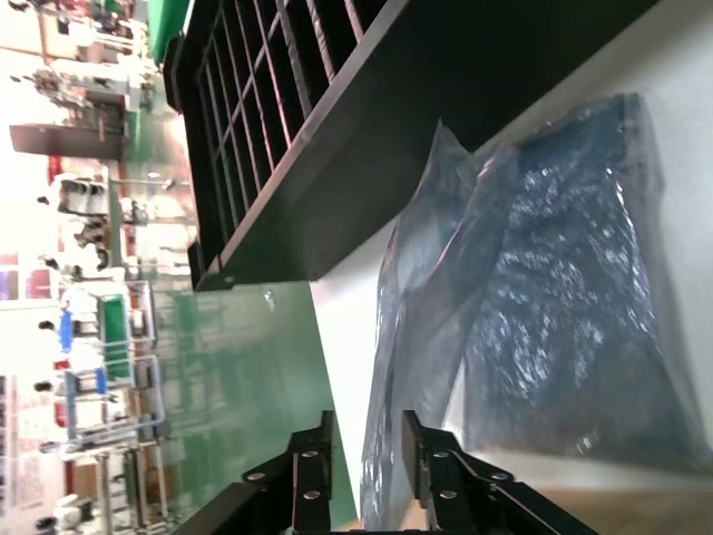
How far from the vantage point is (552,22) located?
0.24m

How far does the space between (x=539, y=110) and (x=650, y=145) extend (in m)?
0.08

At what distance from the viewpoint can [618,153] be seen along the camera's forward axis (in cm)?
24.6

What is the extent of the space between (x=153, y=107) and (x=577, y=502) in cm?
584.1

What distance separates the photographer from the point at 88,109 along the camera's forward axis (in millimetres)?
6172

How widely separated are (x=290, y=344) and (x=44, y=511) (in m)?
5.21

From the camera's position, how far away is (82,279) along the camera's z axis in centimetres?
576.2

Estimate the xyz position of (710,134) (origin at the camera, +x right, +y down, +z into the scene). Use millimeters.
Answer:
(187, -69, 226)

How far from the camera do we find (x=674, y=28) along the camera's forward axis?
0.782ft

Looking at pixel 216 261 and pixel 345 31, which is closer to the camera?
pixel 345 31

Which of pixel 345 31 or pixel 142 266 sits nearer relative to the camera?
pixel 345 31

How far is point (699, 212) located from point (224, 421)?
4.22 m

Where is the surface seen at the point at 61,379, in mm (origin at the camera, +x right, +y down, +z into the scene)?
(-3694, 1445, 5476)

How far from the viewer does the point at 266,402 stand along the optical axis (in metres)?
3.16

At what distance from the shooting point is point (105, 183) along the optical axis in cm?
393.4

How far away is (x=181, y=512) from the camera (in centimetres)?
527.3

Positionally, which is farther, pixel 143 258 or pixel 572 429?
pixel 143 258

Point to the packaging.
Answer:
(412, 336)
